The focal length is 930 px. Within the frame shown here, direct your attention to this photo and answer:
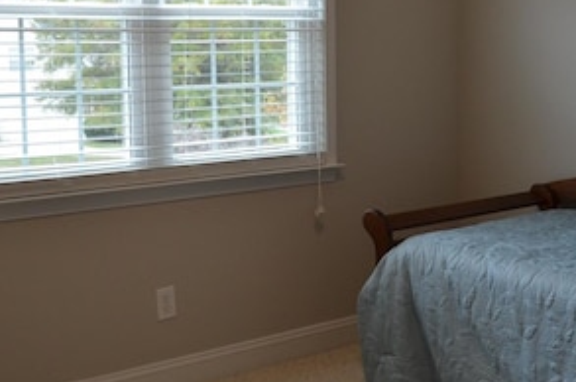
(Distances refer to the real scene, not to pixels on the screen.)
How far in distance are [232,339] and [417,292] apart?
2.98 feet

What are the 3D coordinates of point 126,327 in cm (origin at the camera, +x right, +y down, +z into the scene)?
(-56, 48, 339)

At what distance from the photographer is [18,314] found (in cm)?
317

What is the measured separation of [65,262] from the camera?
127 inches

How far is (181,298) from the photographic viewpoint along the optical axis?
11.5 ft

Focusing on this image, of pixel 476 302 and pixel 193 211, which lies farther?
pixel 193 211

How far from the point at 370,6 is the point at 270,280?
1.18 metres

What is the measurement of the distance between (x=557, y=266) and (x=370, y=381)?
2.73ft

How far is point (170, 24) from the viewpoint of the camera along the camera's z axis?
331 cm

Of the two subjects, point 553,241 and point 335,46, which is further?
point 335,46

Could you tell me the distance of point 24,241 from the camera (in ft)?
10.3

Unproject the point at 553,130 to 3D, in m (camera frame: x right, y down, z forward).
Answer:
(1.08, -0.24, 3.72)

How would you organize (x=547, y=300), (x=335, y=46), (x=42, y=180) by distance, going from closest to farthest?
(x=547, y=300) → (x=42, y=180) → (x=335, y=46)

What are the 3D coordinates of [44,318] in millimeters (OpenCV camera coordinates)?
(-804, 416, 3216)

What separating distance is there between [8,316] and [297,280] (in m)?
1.13

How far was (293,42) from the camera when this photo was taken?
362cm

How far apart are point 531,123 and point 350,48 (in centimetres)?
82

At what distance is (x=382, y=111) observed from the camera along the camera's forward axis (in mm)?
3898

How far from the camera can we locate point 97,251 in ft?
10.8

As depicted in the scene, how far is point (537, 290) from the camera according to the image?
104 inches

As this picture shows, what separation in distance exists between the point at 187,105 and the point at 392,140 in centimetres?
98

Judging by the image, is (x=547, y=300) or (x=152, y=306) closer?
(x=547, y=300)

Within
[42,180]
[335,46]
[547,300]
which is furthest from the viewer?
[335,46]
